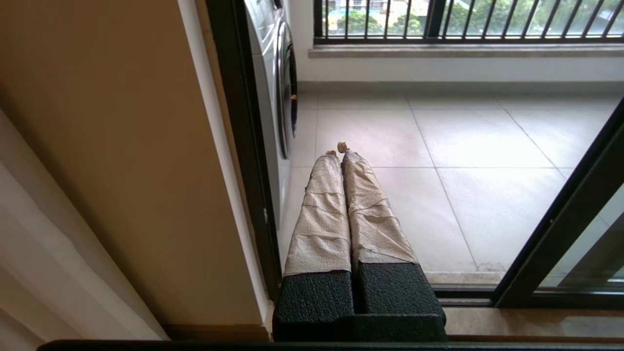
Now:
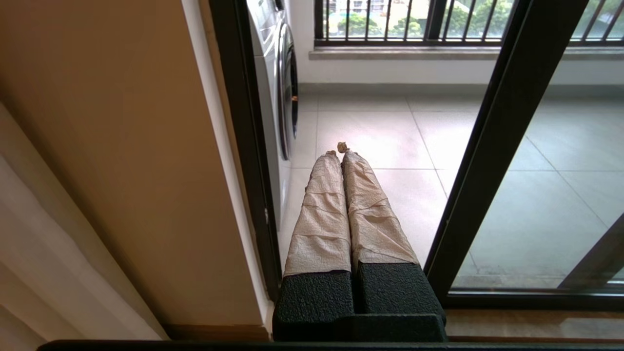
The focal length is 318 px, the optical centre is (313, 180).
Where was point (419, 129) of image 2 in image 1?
[420, 128]
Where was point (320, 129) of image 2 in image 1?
[320, 128]
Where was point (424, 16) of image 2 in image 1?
[424, 13]
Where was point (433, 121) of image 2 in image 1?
[433, 119]
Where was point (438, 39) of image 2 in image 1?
[438, 36]
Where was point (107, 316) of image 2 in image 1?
[106, 317]
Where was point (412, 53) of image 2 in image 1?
[412, 51]
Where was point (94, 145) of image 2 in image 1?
[91, 145]
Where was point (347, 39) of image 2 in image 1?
[346, 37]
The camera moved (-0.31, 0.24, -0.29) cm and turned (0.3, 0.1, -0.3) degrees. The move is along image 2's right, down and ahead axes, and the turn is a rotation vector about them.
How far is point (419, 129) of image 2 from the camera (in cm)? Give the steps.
Match in image 1: (420, 128)
Lens distortion: small
With the camera's turn undone = (420, 128) rotated by (-0.3, -0.1, 0.3) degrees = (420, 130)
Shift in x = 420 − 419 = 1 px, too small to triangulate
Depth ≈ 181.2 cm
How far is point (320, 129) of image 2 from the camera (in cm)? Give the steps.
Match in image 1: (320, 128)
Lens distortion: small
With the camera's turn undone = (320, 128) rotated by (-0.3, -0.1, 0.3) degrees = (320, 130)
Shift in y = 130 − 129 = 1 px, too small to triangulate
Depth ≈ 184.8 cm
